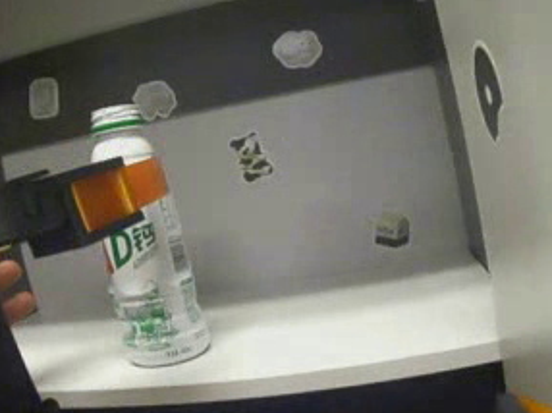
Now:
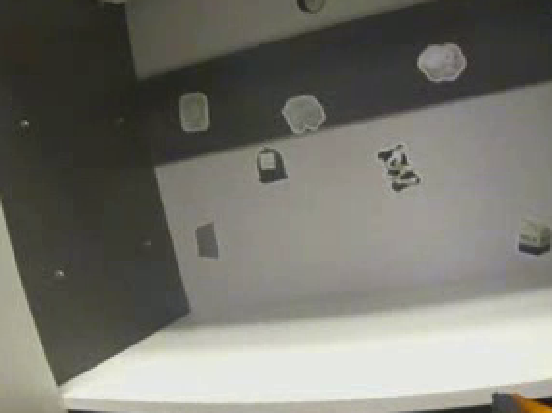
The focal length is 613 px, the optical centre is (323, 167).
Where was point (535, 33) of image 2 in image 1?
[394, 20]
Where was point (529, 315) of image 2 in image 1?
[388, 303]
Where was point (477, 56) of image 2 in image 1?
[334, 43]
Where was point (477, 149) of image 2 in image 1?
[332, 138]
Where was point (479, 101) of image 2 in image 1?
[335, 89]
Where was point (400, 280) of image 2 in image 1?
[252, 275]
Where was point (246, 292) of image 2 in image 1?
[93, 285]
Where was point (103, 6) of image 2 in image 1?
out of view
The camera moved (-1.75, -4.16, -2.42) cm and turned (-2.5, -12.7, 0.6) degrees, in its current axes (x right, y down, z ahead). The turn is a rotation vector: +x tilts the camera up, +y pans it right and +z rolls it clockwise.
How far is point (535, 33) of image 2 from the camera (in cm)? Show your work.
Same point in image 1: (394, 20)
Lens distortion: too large to triangulate
Depth by eye: about 62.1 cm
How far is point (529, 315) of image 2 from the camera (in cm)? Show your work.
Same point in image 1: (388, 303)
Lens distortion: too large to triangulate
Depth by eye: about 50.6 cm
